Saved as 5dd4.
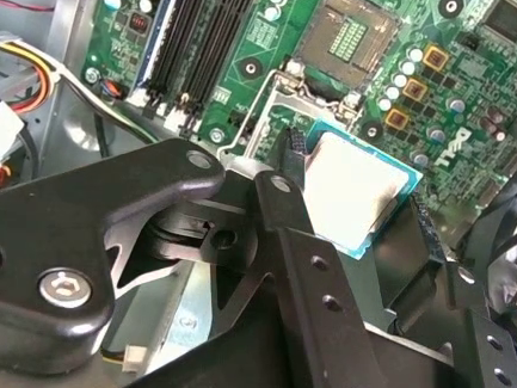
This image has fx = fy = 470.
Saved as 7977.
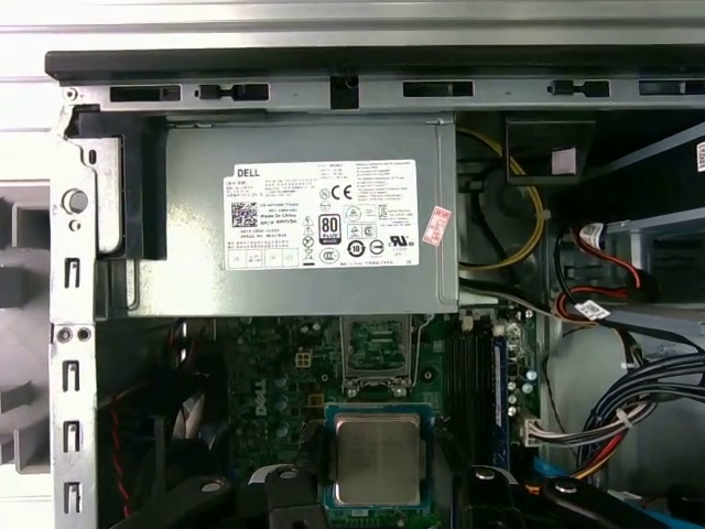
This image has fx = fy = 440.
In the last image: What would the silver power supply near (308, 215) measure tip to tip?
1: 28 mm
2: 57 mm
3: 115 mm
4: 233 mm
3
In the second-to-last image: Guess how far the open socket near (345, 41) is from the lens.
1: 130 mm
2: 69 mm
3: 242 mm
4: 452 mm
3
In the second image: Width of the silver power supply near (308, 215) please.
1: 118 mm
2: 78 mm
2
